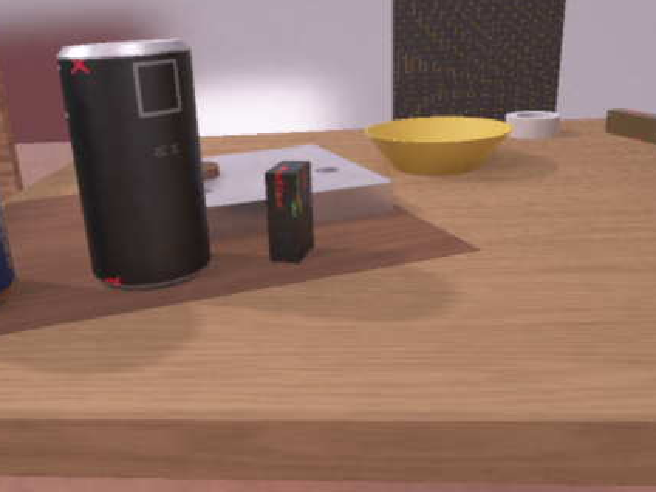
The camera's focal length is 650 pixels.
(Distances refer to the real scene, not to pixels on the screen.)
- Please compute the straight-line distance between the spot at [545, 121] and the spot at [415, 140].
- 142 millimeters
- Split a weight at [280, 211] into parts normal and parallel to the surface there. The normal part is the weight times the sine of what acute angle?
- 0°
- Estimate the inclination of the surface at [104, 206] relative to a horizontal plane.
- 90°
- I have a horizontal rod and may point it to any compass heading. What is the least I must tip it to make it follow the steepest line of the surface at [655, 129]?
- 89°
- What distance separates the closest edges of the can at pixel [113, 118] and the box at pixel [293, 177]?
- 33 millimeters
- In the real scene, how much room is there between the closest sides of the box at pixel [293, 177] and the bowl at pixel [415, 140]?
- 164 millimeters
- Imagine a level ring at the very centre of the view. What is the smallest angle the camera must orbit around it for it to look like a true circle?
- 70°
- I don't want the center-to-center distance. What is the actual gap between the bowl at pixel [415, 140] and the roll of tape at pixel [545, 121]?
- 83 millimeters
